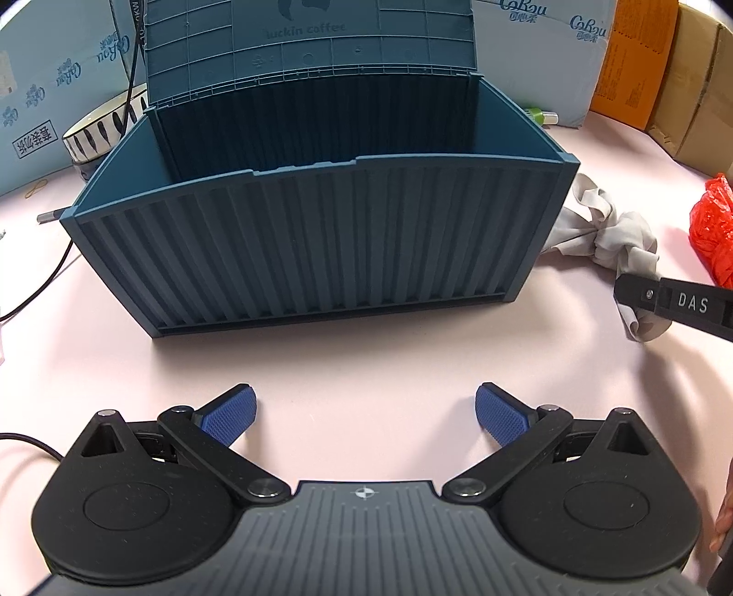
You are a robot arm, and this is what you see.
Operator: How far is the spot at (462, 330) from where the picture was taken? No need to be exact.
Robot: Along the camera's viewing axis, the spot at (462, 330) is 7 in out.
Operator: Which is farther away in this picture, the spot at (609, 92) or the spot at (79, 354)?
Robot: Seen from the camera, of the spot at (609, 92) and the spot at (79, 354) the further one is the spot at (609, 92).
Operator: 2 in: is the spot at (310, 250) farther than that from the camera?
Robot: yes
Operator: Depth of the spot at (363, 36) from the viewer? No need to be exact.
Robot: The z-distance from the camera to the spot at (363, 36) is 6 in.
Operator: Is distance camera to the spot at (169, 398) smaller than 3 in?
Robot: no
